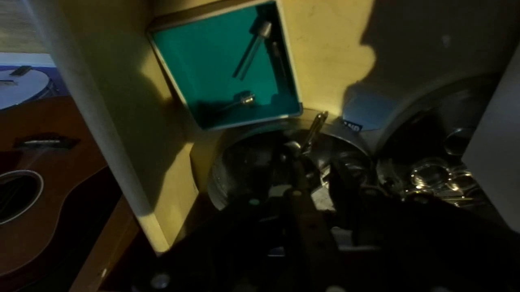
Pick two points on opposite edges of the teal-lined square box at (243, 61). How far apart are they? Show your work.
True size ≈ 7.0 cm
Opposite edges: (170, 78), (288, 51)
Size in the image = √((288 − 170)² + (78 − 51)²) = 121 px
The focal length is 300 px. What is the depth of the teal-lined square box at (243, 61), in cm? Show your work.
Distance = focal length × true size ÷ size in the image = 300 × 7.0 ÷ 121 = 17.4 cm
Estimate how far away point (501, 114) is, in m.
0.160
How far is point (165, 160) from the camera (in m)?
0.190
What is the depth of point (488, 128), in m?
0.170
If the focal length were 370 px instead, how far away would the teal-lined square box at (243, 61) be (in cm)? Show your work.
Distance = focal length × true size ÷ size in the image = 370 × 7.0 ÷ 121 = 21.4 cm
